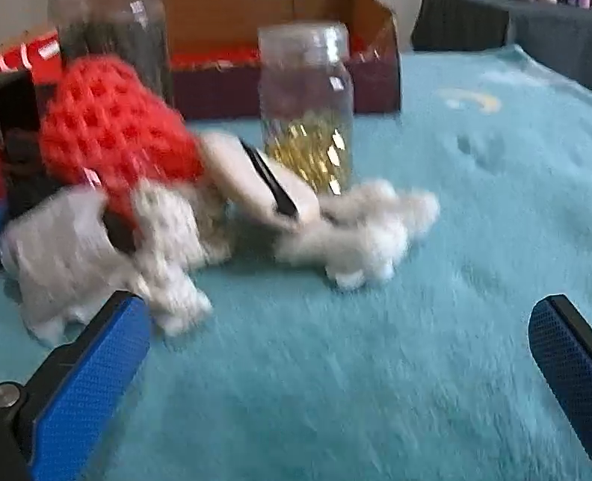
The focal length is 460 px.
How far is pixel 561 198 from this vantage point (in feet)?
0.671

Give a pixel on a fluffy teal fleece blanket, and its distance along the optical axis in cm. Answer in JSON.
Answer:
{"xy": [566, 226], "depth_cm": 18.4}

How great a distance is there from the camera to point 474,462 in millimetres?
101

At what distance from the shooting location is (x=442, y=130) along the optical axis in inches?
11.44

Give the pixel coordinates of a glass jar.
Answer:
[114, 20]

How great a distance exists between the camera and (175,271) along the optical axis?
13.7 centimetres

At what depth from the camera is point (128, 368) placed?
10.2cm

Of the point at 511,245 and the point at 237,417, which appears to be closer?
the point at 237,417

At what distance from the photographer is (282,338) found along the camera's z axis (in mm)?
145

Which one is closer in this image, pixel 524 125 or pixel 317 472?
pixel 317 472

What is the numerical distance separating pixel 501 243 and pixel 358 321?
0.075 meters

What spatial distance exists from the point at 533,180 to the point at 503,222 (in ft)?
0.169

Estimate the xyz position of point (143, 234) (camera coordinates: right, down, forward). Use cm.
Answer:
(-4.9, -0.1, 14.3)

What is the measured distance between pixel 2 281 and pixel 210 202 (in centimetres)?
10.0

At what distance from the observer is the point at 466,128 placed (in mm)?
291

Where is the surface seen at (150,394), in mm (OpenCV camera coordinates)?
(-43, 46, 126)

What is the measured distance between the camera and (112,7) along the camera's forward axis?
0.176 metres

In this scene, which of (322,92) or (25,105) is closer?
(322,92)

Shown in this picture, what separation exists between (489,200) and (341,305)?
102 millimetres
